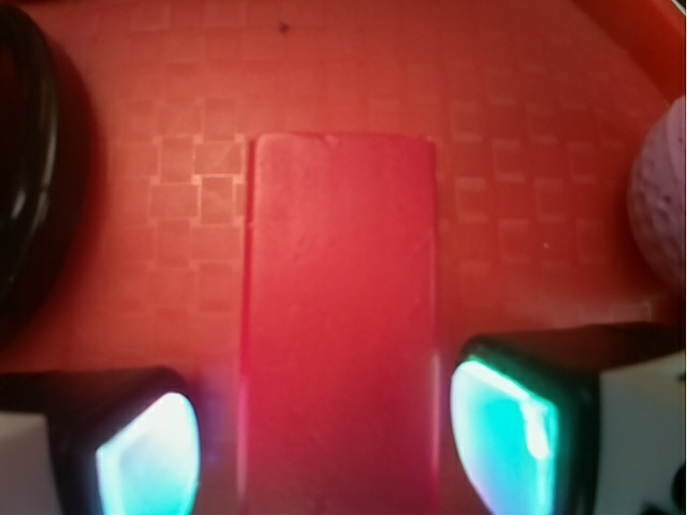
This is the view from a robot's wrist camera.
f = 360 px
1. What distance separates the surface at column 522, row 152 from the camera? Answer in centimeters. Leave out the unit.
7.0
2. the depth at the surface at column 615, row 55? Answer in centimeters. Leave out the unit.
7.3
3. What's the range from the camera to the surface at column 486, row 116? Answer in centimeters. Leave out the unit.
7.0
